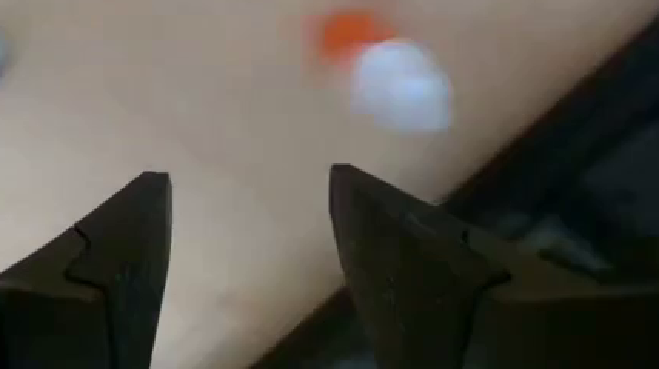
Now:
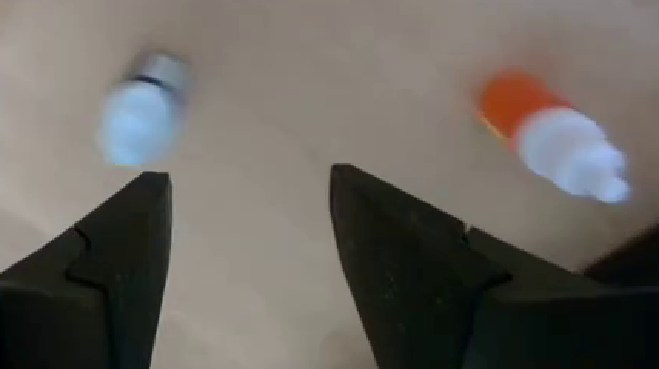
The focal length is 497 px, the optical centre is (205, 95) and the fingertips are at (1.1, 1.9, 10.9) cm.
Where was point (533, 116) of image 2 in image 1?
[369, 51]
